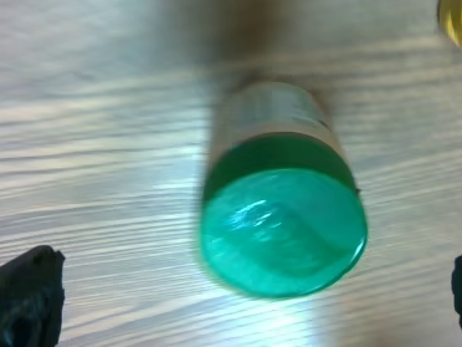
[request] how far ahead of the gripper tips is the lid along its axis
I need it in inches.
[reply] 2 inches
